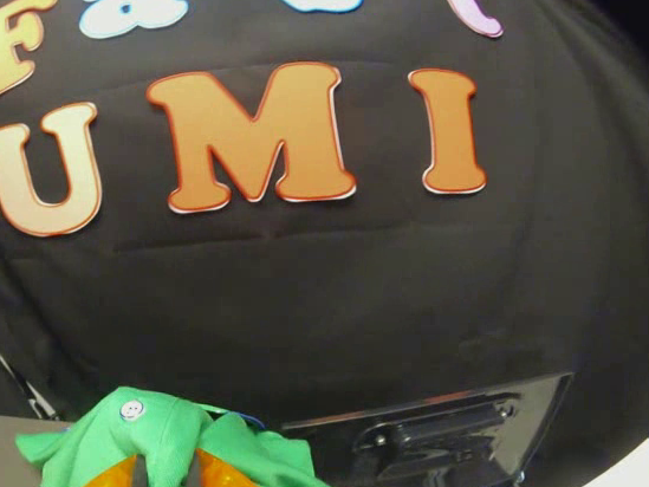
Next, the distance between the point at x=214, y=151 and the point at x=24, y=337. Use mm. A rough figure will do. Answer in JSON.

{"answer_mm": 839}

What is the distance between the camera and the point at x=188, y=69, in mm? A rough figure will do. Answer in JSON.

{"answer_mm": 738}

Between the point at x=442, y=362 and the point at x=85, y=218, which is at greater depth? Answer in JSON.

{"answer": "point at x=442, y=362"}

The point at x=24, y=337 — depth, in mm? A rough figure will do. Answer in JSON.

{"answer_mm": 850}

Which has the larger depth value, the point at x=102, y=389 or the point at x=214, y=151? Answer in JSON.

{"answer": "point at x=102, y=389"}

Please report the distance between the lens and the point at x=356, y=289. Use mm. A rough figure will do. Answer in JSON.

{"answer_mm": 902}

